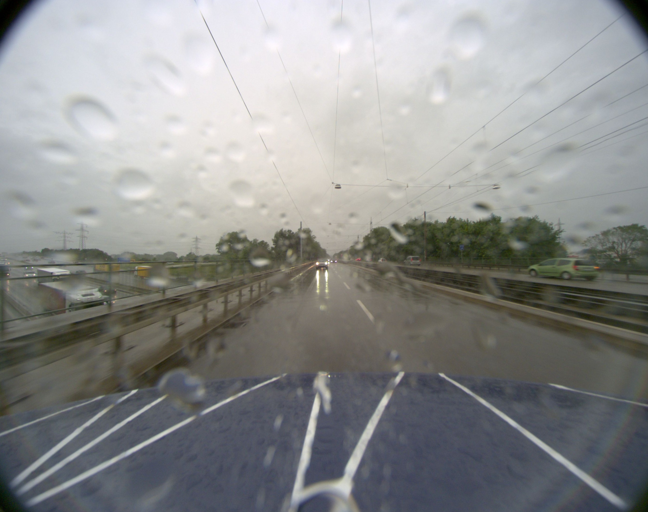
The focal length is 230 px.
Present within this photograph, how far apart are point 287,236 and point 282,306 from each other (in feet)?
209

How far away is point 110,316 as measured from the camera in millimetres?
6199

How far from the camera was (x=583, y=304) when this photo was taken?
689 cm

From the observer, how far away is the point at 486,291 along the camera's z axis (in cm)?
1013

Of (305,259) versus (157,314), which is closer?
(157,314)

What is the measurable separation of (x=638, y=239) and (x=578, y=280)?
112744 millimetres

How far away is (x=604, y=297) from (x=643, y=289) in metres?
6.13

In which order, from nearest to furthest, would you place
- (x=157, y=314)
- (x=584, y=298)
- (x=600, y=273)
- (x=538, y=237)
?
(x=157, y=314) < (x=584, y=298) < (x=600, y=273) < (x=538, y=237)

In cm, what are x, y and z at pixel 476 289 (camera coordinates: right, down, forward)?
(720, 145, 1082)

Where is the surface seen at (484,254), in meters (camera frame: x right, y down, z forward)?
(26.11, -0.74, 37.30)

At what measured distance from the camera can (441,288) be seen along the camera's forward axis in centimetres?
1089

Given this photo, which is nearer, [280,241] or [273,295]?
[273,295]

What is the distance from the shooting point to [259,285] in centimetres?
1030

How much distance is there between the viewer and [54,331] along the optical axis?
499 cm

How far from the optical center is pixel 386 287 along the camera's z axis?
1191 cm

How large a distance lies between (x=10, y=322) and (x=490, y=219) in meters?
51.8

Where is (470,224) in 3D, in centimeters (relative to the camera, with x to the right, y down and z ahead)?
(2564, -605, 4016)

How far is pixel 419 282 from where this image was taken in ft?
41.7

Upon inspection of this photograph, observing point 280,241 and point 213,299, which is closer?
point 213,299

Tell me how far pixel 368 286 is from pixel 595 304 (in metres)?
8.13

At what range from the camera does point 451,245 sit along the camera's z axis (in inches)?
1797

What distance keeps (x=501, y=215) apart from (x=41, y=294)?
55009 millimetres

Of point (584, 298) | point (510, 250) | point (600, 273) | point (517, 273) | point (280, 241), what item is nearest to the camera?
point (584, 298)
